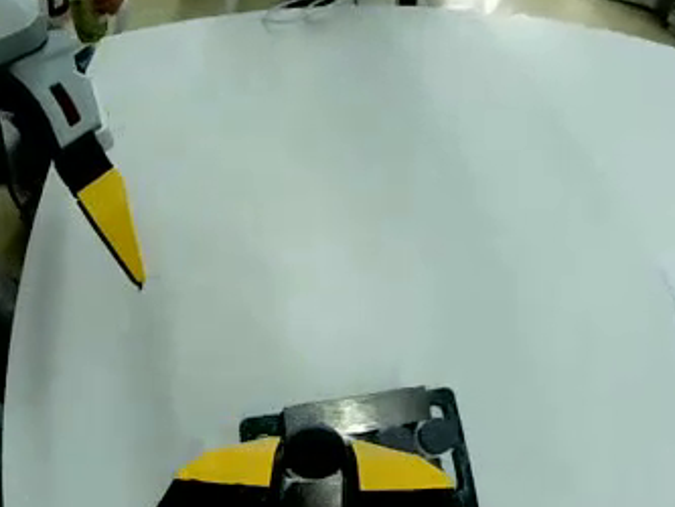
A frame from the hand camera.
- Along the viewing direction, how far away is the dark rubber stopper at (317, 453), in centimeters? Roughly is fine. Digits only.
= 12
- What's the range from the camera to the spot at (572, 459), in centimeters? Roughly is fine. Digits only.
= 25
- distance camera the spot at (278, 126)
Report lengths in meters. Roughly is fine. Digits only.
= 0.39
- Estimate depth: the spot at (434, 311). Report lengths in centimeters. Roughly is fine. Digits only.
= 30
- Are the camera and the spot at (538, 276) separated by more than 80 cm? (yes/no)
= no
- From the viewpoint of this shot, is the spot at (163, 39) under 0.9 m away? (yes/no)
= yes
